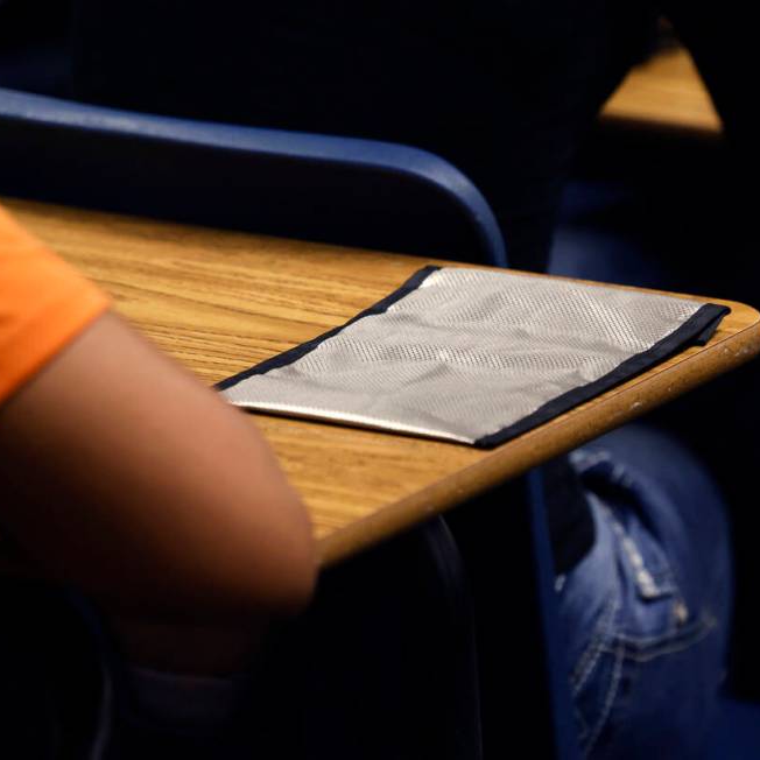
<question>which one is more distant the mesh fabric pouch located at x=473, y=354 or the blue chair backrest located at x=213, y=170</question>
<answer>It's the blue chair backrest.</answer>
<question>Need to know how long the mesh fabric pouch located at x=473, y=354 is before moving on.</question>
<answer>Somewhere around 10.5 inches.</answer>
